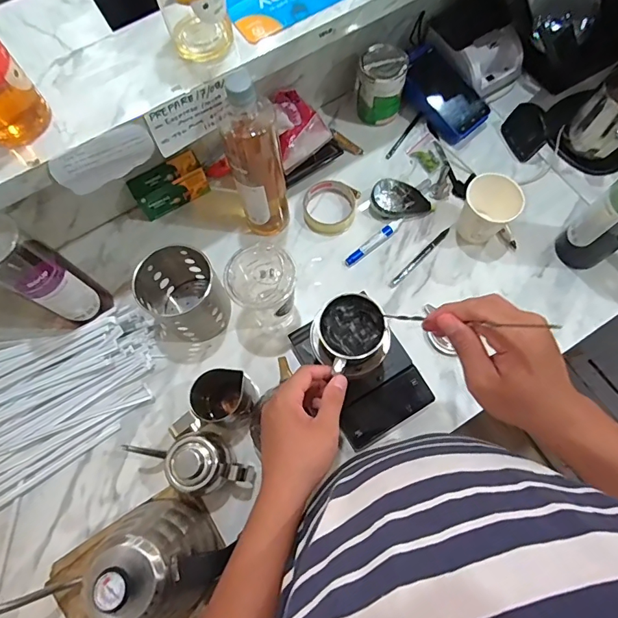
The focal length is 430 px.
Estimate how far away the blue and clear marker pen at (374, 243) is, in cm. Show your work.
Edges: (346, 266), (402, 219)
Actual size across the line of sight ~ 11.6 cm
Size in the image = sqrt((402 - 346)**2 + (266 - 219)**2) = 73 px
Depth = focal length * actual size / size in the image = 430 * 11.6 / 73 = 68.3 cm
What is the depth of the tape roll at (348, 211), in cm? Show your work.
Edges: (302, 206), (357, 206)
Actual size across the line of sight ~ 8.8 cm
Size in the image = 357 - 302 = 55 px
Depth = focal length * actual size / size in the image = 430 * 8.8 / 55 = 68.8 cm
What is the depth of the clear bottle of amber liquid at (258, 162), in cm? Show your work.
Edges: (239, 69), (265, 236)
Actual size across the line of sight ~ 22.8 cm
Size in the image = sqrt((265 - 239)**2 + (236 - 69)**2) = 169 px
Depth = focal length * actual size / size in the image = 430 * 22.8 / 169 = 58.0 cm
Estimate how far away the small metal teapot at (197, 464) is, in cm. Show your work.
Edges: (122, 445), (255, 476)
Actual size across the line of sight ~ 17.2 cm
Size in the image = sqrt((255 - 122)**2 + (476 - 445)**2) = 137 px
Depth = focal length * actual size / size in the image = 430 * 17.2 / 137 = 54.0 cm
